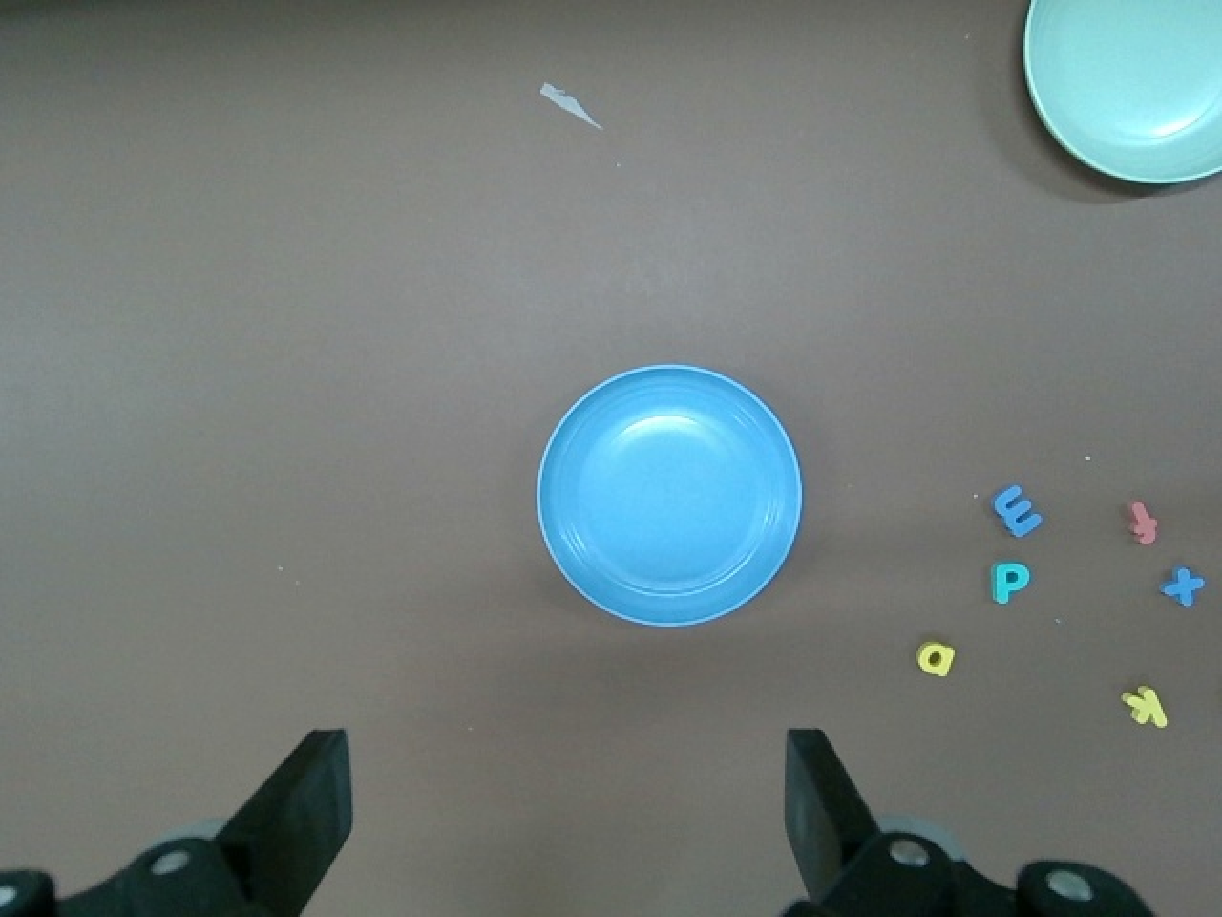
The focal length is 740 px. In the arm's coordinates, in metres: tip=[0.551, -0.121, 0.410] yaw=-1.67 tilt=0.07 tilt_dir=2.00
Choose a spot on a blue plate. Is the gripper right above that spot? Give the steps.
Blue plate: pixel (669, 472)
Going straight down, the gripper lands at: (635, 482)
Gap right in the picture ≈ 0.025 m
Gap up in the picture ≈ 0.008 m
Picture right, in the arm's axes = (cos(yaw), sin(yaw)) = (cos(-1.67), sin(-1.67)) = (-0.099, -0.995)
Picture up, in the arm's axes = (-sin(yaw), cos(yaw)) = (0.995, -0.099)
Move = gap right · picture right + gap up · picture up = 0.025 · (-0.099, -0.995) + 0.008 · (0.995, -0.099) = (0.005, -0.026) m
Target = tip + move = (0.551, -0.121) + (0.005, -0.026) = (0.556, -0.147) m
Distance to move = √(0.005² + (-0.026)²) = 0.026 m
Lined up (within 0.02 m)? 0.026 ≥ 0.02, so no
